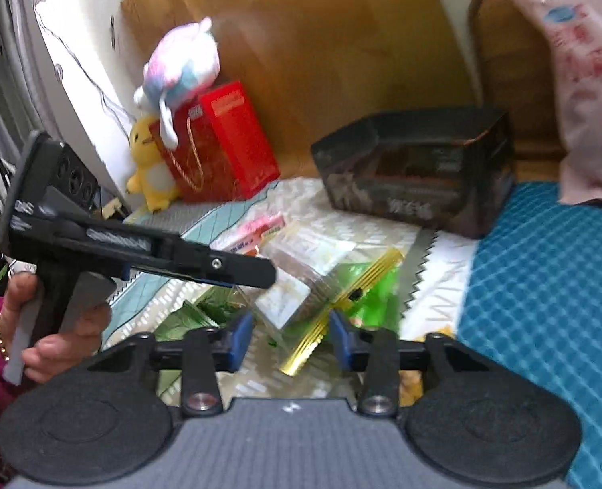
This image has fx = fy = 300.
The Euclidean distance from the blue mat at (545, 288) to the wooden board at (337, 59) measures 13 in.
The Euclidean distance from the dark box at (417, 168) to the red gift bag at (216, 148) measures 13 in.
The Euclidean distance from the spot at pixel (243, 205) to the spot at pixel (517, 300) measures 16 in.
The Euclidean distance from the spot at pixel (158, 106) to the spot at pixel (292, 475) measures 19 in.
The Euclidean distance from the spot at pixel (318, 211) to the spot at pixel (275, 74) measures 9 in.
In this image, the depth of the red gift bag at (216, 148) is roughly 17 in.
